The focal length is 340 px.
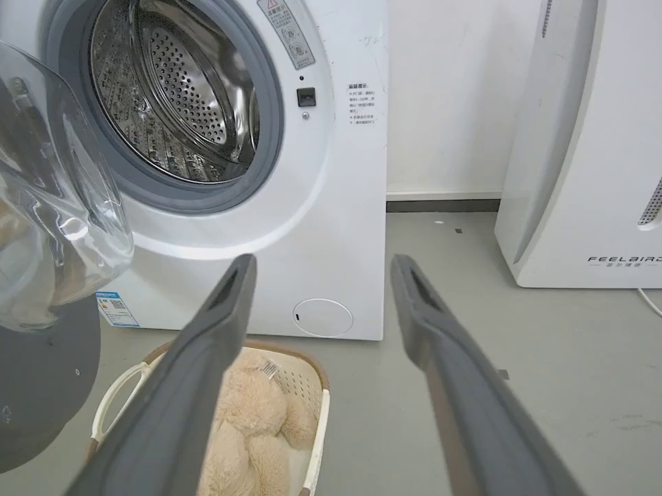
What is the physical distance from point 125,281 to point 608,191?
89.5cm

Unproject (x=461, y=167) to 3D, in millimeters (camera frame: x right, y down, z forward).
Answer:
(363, -227, 957)

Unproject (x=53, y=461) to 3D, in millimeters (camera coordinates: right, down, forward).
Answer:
(-479, 370, 547)

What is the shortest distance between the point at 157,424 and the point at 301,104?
16.47 inches

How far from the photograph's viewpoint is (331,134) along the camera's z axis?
1.413 feet

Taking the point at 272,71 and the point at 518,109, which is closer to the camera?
the point at 272,71

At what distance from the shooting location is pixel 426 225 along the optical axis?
3.341ft

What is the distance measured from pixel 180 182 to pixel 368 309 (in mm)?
406

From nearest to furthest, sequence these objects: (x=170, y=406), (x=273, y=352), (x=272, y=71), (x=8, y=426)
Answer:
(x=170, y=406), (x=8, y=426), (x=272, y=71), (x=273, y=352)

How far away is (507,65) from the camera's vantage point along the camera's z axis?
31.08 inches

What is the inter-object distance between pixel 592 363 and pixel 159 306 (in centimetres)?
83.4

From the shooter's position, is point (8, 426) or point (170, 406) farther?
point (8, 426)

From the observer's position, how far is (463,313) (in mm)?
744

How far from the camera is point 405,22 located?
0.763 m

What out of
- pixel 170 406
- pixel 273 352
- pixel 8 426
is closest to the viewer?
pixel 170 406

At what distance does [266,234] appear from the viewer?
55.0 centimetres

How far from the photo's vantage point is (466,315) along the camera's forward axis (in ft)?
2.427

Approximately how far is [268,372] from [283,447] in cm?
10.9

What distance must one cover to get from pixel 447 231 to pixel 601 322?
1.361ft

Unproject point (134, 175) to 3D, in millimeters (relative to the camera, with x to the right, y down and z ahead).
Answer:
(-327, -121, 545)

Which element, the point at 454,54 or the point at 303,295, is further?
the point at 454,54

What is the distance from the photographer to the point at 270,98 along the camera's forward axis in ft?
1.379

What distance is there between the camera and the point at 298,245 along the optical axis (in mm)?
538
